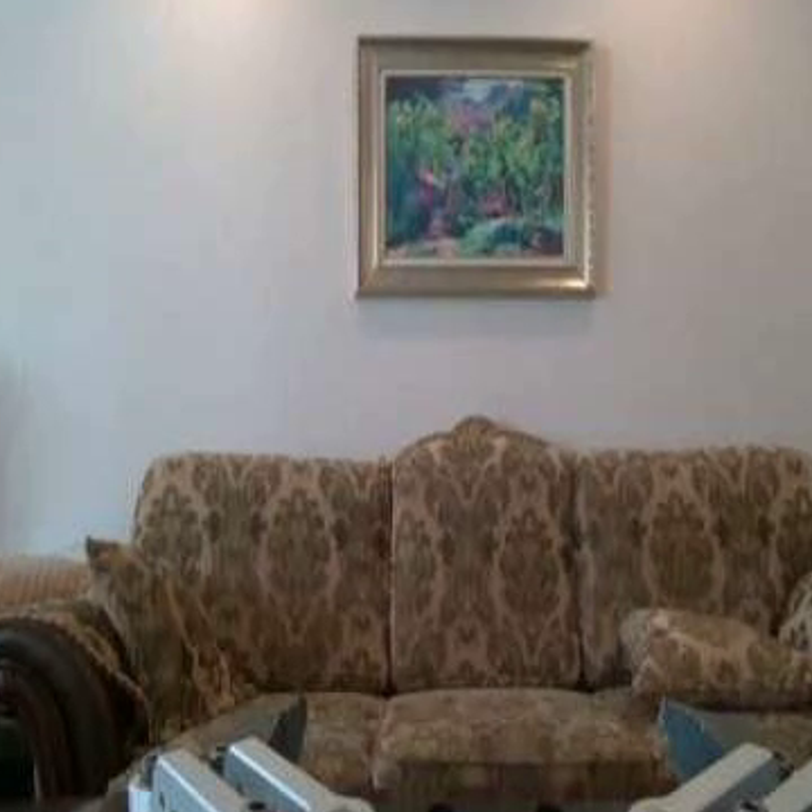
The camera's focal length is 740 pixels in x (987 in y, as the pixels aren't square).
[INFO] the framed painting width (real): 77cm
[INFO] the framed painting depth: 247cm
